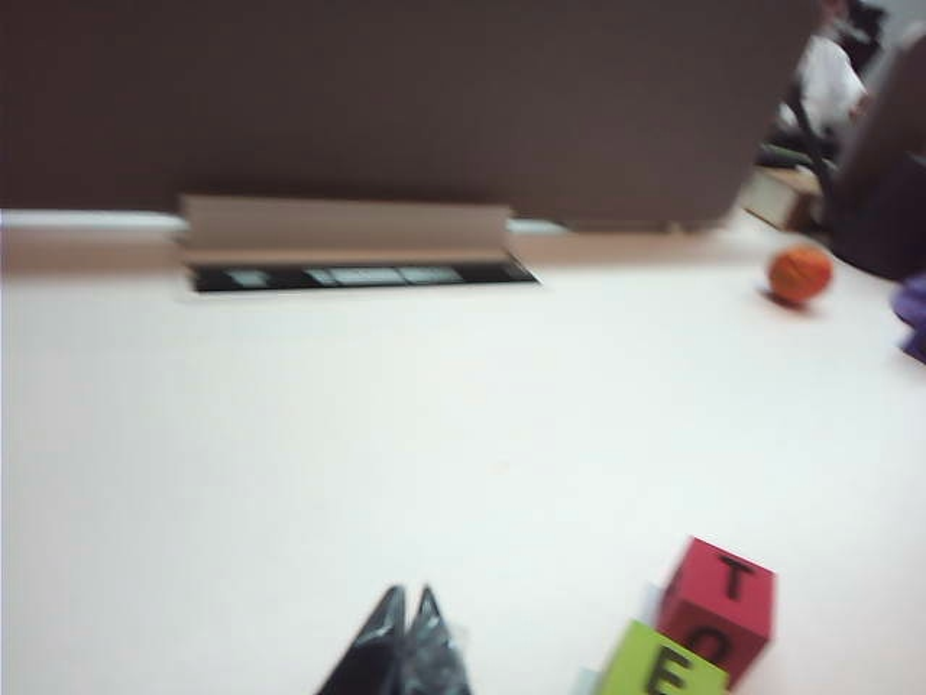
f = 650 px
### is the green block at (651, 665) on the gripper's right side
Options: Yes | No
Yes

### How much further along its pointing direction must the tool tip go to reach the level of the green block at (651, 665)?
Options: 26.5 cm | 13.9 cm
13.9 cm

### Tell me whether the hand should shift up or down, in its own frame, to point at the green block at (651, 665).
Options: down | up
down

